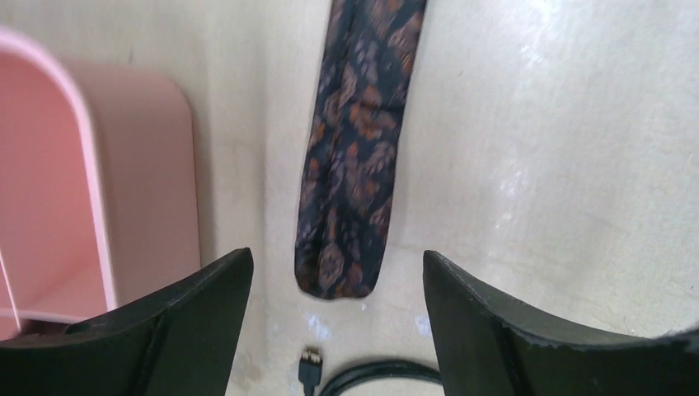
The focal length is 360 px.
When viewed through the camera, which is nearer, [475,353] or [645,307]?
[475,353]

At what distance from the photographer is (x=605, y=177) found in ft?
0.614

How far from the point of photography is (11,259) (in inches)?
6.17

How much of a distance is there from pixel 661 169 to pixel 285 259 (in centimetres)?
21.1

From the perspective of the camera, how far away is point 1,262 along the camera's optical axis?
15.3 centimetres

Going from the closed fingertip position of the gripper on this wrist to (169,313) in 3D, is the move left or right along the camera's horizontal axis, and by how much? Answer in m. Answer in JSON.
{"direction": "left", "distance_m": 0.036}

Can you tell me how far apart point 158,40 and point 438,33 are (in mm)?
144

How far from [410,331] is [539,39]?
17.8cm

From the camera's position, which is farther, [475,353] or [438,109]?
[438,109]

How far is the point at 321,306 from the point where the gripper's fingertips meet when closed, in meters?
0.088

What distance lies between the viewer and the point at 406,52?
17.2 cm

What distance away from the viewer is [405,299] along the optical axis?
218mm

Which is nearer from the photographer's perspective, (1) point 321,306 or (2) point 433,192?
(2) point 433,192

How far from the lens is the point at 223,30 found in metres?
0.180

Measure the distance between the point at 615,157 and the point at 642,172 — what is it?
17mm

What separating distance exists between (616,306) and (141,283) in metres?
0.254

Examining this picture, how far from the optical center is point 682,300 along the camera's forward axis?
0.204m

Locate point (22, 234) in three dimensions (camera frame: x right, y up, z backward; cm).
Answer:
(-15.1, -1.6, -16.0)

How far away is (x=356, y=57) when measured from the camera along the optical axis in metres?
0.172

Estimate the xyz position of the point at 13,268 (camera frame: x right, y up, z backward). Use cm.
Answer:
(-15.2, -3.1, -15.8)

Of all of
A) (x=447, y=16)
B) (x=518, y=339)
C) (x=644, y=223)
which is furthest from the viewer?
(x=644, y=223)

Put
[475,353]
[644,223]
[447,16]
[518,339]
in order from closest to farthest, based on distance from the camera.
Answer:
[518,339] < [475,353] < [447,16] < [644,223]

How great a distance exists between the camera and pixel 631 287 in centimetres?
20.4

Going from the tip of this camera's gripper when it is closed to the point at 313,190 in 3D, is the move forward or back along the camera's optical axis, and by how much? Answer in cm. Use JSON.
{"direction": "forward", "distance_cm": 4.3}

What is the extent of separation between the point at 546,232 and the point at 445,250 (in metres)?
0.057

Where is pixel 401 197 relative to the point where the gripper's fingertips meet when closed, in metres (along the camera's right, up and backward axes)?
(0.033, 0.025, -0.051)

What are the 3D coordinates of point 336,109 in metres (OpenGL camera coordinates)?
(-0.009, 0.045, -0.180)
